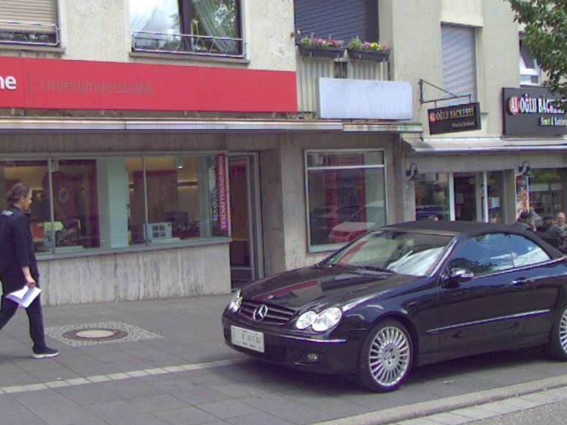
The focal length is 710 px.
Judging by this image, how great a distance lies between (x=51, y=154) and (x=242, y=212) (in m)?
6.20

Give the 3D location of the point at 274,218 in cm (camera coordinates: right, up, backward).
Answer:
(-20, -11, -1315)

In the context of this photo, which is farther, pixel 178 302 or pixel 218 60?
pixel 218 60

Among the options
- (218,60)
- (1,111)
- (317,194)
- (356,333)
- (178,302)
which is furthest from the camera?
(317,194)

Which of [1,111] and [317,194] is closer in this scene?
[1,111]

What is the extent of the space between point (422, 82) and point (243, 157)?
166 inches

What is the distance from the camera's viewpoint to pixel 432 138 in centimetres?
1515

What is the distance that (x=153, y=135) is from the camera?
11.4 metres

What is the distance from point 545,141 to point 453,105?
402cm

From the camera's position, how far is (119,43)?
35.5 feet

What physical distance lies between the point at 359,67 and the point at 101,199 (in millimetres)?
6004

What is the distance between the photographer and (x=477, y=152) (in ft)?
53.9

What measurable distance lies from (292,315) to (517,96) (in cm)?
1253

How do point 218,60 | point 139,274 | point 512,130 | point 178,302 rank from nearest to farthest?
1. point 178,302
2. point 139,274
3. point 218,60
4. point 512,130

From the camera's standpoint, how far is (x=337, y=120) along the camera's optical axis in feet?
41.7

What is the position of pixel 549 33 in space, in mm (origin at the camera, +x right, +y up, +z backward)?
(3591, 2376, -10609)

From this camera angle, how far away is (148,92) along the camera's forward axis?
10.3 metres

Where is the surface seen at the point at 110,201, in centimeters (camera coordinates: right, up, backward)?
(-271, 16, -1095)

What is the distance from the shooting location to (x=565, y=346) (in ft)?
27.1

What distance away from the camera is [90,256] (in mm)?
10688

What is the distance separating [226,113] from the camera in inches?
472

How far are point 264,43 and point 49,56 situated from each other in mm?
4475

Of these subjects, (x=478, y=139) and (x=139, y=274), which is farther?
(x=478, y=139)
